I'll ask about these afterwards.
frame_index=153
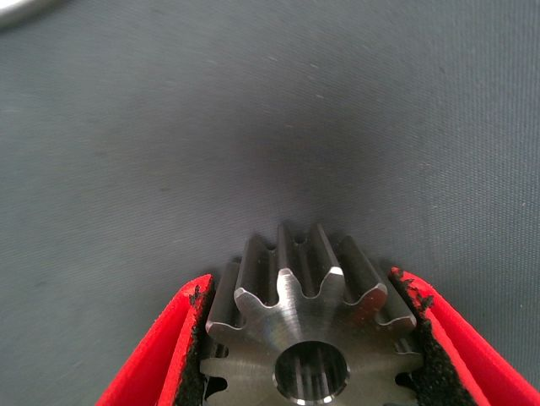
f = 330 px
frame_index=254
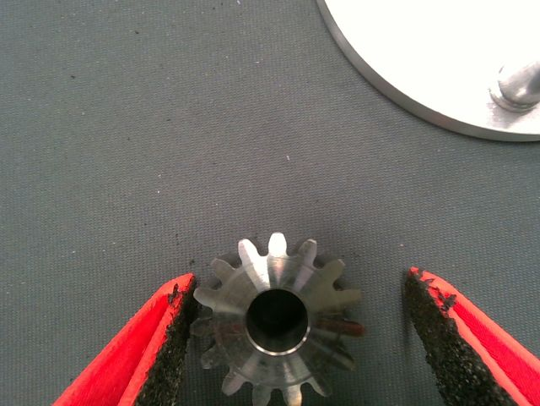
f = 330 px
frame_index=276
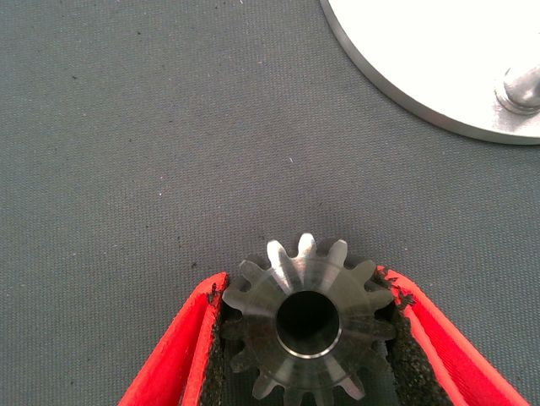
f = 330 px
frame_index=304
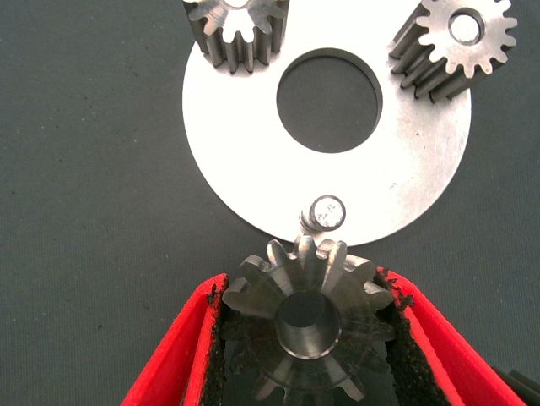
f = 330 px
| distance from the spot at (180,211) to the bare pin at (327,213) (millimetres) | 71 |
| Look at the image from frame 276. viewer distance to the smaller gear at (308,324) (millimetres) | 79 |
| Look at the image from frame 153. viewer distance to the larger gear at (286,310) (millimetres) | 69 |
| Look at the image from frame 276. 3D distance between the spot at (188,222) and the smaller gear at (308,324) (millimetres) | 49 |
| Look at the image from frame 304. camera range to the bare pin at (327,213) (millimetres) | 129 |
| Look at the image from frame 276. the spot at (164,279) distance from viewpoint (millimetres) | 101 |
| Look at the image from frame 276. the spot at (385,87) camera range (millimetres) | 102 |
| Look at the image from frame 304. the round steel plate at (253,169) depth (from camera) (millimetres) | 153 |
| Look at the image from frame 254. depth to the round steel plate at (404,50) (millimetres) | 99 |
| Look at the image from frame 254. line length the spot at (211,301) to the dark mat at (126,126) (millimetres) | 65 |
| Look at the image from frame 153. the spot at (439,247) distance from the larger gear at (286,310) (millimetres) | 60 |
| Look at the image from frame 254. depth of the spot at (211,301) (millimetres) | 81 |
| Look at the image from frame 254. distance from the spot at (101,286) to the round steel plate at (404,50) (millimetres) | 119 |
